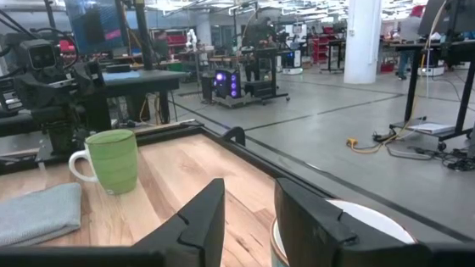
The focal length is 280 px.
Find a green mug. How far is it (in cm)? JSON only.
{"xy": [109, 152], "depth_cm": 46.8}
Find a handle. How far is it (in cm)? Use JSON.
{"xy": [81, 154], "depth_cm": 48.2}
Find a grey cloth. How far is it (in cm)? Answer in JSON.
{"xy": [19, 222], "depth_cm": 40.8}
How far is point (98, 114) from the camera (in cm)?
102.7
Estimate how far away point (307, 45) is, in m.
6.141
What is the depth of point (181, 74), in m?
1.212
